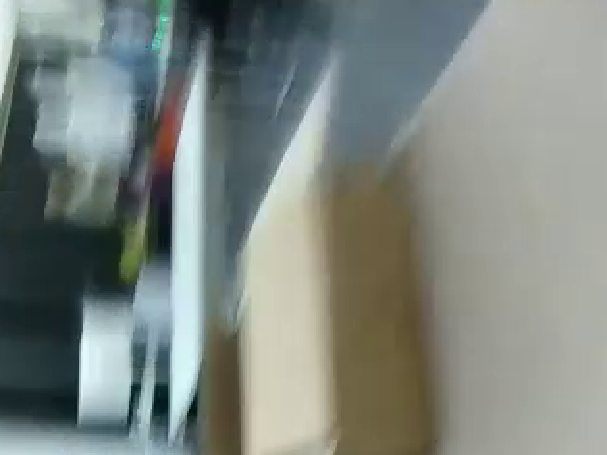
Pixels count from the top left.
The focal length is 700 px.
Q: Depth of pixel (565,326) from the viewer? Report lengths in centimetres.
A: 42.4
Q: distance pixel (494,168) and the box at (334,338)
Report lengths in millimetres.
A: 204
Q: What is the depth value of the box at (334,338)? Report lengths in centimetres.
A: 60.6
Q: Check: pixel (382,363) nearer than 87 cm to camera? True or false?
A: true
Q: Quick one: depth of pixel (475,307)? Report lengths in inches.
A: 20.8
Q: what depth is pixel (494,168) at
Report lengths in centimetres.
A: 52.5
